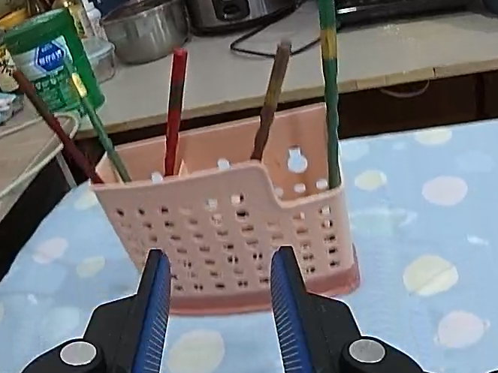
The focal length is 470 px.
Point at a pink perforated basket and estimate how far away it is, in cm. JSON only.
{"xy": [222, 216], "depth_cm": 33.6}
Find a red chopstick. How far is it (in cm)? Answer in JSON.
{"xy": [176, 115], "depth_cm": 30.2}
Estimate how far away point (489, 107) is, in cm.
74.4
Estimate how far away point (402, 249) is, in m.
0.389
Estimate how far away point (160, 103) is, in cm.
75.2
